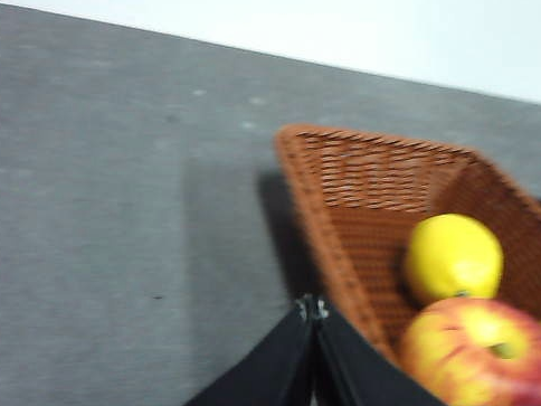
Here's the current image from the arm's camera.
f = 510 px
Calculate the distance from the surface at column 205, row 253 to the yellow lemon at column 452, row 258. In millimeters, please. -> 156
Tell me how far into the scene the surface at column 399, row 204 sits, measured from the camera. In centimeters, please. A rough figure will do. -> 42
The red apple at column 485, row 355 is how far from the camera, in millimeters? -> 201
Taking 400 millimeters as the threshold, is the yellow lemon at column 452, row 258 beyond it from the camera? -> nope
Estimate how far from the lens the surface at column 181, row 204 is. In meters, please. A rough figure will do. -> 0.38
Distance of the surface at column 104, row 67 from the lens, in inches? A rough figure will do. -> 22
